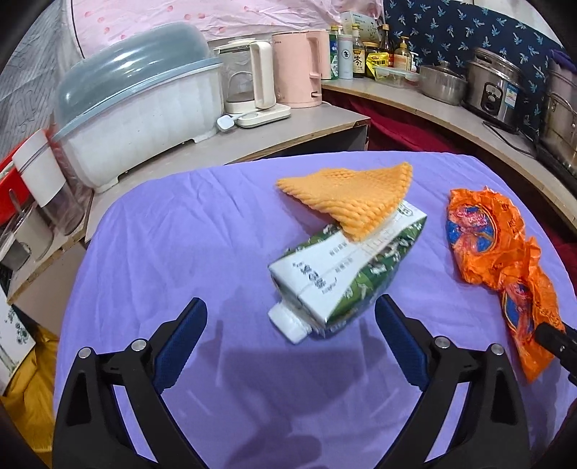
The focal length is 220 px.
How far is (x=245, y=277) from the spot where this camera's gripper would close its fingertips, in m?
0.052

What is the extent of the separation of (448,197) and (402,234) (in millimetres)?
156

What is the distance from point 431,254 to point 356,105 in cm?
57.2

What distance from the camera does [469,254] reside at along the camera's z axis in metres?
0.147

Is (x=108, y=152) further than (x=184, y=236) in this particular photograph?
Yes

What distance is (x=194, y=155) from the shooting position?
397mm

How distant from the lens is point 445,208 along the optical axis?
212 mm

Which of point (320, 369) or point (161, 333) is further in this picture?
point (320, 369)

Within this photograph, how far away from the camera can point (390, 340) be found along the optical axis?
0.090m

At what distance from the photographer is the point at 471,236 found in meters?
0.159

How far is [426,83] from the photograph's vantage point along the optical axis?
1.674 feet

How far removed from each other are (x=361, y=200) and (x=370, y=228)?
19 mm

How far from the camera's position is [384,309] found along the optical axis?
9.9 cm

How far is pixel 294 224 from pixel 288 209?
0.071ft

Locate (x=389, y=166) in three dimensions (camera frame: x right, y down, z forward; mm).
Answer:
(135, -92, 270)

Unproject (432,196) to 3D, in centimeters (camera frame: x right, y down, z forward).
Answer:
(17.4, -4.6, 22.8)

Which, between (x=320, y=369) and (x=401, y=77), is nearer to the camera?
(x=320, y=369)

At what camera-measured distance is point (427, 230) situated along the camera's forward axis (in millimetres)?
192

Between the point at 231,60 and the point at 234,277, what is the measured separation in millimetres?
506

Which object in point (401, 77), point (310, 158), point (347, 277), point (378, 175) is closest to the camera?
point (347, 277)

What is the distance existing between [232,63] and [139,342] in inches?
22.25

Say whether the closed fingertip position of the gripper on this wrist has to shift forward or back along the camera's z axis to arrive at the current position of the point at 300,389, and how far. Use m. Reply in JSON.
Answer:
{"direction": "back", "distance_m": 0.019}

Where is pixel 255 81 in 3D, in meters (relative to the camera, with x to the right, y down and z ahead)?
(-0.078, -0.352, 0.421)

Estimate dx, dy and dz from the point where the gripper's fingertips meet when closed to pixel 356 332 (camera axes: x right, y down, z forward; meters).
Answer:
(0.046, 0.031, 0.004)

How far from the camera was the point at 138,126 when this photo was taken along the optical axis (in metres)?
0.318

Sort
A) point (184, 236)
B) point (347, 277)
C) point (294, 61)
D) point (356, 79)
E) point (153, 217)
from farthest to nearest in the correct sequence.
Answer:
point (356, 79)
point (294, 61)
point (153, 217)
point (184, 236)
point (347, 277)

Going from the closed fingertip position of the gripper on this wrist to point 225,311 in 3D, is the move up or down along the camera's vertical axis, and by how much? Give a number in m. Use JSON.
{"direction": "down", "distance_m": 0.021}
